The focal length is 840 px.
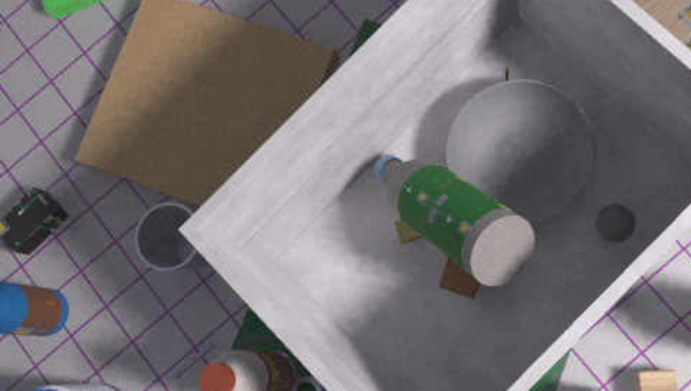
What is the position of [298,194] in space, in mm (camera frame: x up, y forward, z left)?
(0, 833, 46)

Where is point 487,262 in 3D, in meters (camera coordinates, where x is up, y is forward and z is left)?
(-0.059, 0.725, -0.125)

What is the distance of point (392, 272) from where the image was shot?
89.7cm

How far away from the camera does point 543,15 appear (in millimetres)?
844

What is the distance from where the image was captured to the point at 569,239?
0.859 metres

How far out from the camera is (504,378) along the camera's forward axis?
0.848 m

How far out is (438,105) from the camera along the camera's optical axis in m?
0.921

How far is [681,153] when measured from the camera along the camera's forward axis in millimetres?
826

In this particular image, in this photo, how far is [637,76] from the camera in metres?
0.762

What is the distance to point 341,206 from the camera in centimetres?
92.5

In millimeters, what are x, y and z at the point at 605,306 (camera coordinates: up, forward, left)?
(-87, 631, -202)

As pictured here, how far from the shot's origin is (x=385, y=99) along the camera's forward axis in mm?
816
